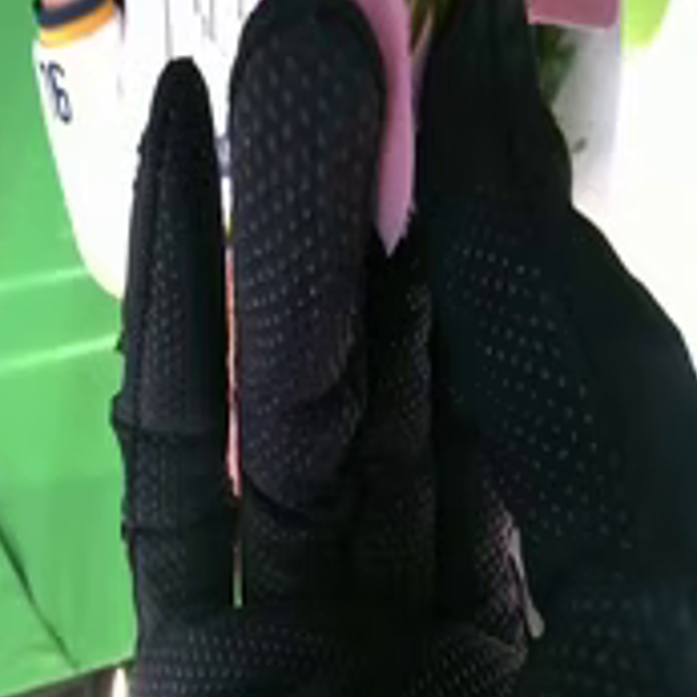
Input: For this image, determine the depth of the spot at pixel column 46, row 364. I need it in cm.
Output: I'd estimate 122.9 cm.
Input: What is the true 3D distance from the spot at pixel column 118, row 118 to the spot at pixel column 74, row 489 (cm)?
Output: It's about 93.9 cm.
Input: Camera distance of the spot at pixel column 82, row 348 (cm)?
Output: Roughly 126.0 cm from the viewpoint.
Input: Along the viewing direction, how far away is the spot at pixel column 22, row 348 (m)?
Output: Close to 1.195 m.
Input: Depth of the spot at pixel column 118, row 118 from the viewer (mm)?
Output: 643 mm, roughly.
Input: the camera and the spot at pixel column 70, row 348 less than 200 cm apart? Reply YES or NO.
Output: YES.
